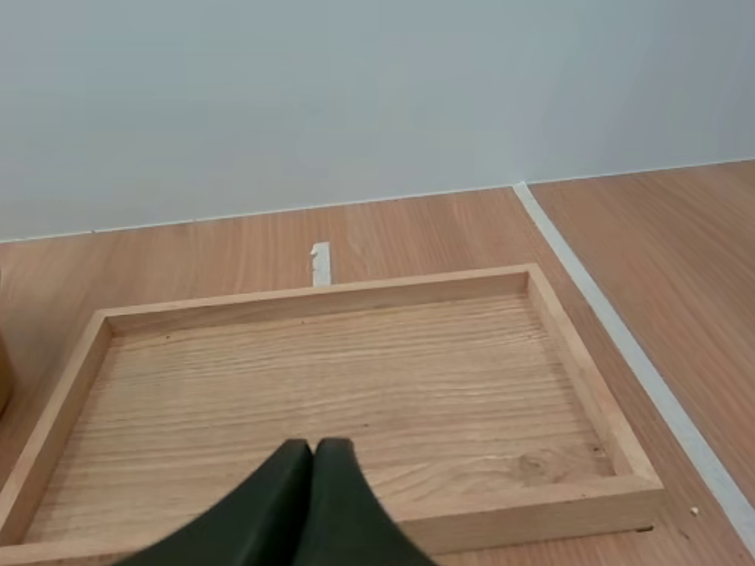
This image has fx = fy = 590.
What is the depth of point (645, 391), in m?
0.288
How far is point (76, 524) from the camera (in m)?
0.241
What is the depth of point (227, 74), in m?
0.404
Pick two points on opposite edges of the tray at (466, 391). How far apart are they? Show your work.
Physical span ~ 25.9 cm
Edges: (19, 458), (610, 394)
Apparent span = sqrt((610 - 19)**2 + (458 - 394)**2) = 594 px
